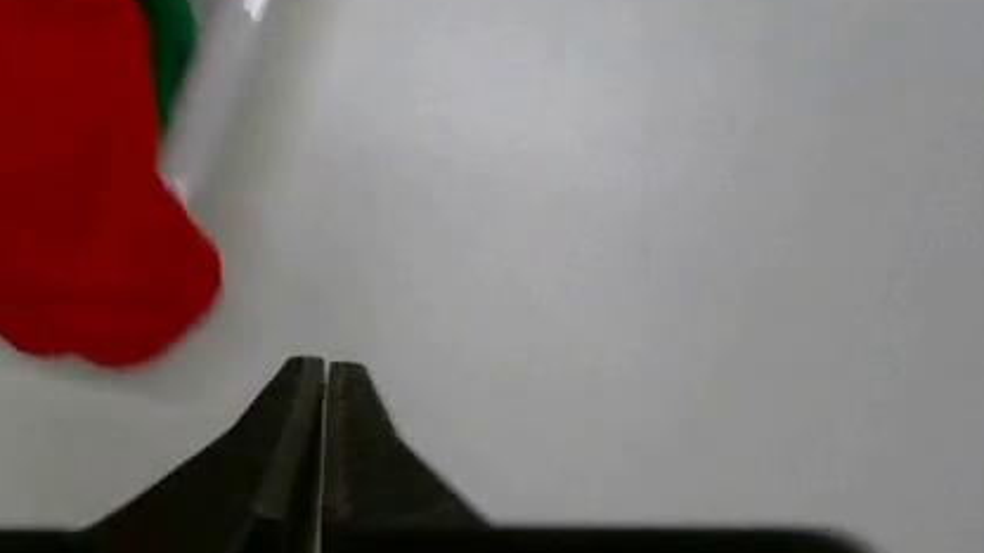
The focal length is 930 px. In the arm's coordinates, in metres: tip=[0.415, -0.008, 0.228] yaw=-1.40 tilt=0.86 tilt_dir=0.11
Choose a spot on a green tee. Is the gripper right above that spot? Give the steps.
Green tee: at (178, 5)
Where the gripper would land: (311, 300)
Gap right in the picture ~ -0.048 m
Gap up in the picture ~ 0.106 m
Picture right, in the arm's axes = (cos(yaw), sin(yaw)) = (cos(-1.40), sin(-1.40)) = (0.170, -0.985)
Picture up, in the arm's axes = (-sin(yaw), cos(yaw)) = (0.985, 0.170)
Move = gap right * picture right + gap up * picture up = -0.048 * (0.170, -0.985) + 0.106 * (0.985, 0.170) = (0.096, 0.065) m
Target = tip + move = (0.415, -0.008) + (0.096, 0.065) = (0.511, 0.057) m
Length of the move = sqrt(0.096**2 + 0.065**2) = 0.116 m
Lined up (within 0.02 m)? 0.116 >= 0.02, so no
